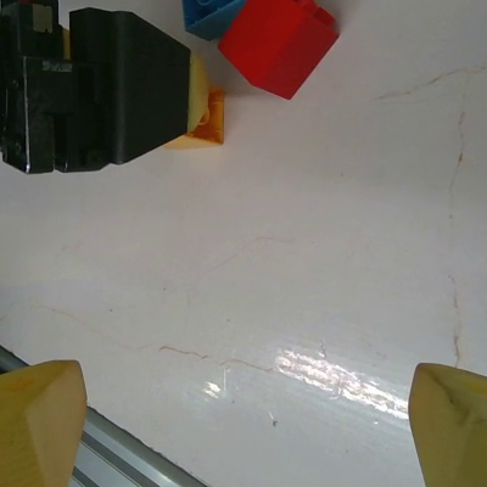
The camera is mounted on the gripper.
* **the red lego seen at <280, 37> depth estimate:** 20.6cm
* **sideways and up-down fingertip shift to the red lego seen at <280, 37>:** 1.4cm to the right and 4.8cm up
